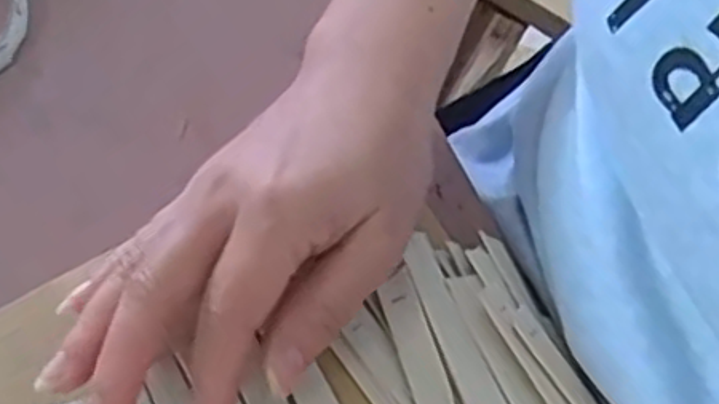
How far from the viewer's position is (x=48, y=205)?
350mm

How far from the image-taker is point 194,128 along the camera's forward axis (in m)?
0.37

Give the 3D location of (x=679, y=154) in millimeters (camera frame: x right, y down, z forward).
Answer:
(81, -13, 254)

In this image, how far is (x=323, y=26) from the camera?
0.35 meters

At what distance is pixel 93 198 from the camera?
35.3 cm

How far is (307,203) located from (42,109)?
0.487 ft

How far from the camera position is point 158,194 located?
35.4cm

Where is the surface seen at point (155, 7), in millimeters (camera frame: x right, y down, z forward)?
(-90, -86, 400)

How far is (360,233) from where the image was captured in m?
0.30

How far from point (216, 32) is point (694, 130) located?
0.710 ft

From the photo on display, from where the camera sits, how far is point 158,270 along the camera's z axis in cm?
28.3

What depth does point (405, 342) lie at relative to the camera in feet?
1.10

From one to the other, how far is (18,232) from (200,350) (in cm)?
10.4

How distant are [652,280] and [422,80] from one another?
0.10 meters

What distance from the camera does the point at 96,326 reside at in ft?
0.95

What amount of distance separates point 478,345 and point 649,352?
0.06 metres

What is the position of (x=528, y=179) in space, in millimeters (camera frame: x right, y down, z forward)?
(62, -9, 362)
